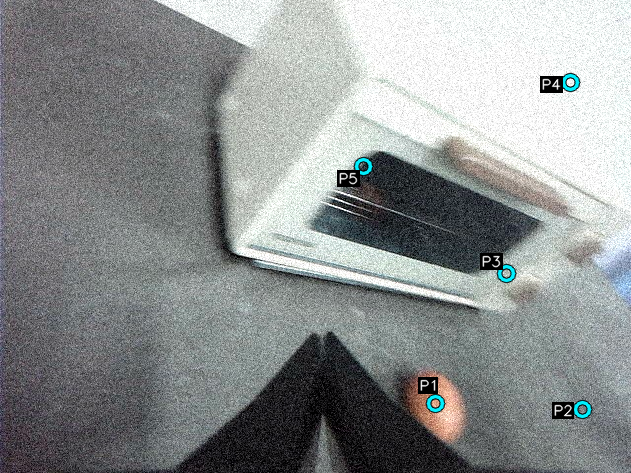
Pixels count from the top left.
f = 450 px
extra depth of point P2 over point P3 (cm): 8.7
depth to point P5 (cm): 31.0
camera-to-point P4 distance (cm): 78.7
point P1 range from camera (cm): 36.6
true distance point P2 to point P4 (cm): 54.7
